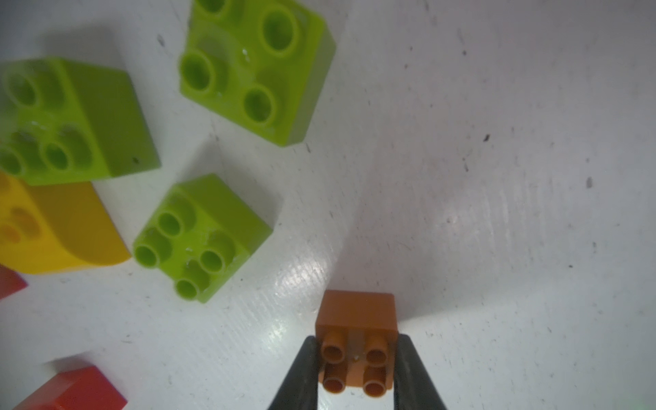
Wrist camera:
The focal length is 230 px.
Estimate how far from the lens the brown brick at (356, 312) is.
Around 92 mm.
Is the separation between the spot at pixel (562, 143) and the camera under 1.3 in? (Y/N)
N
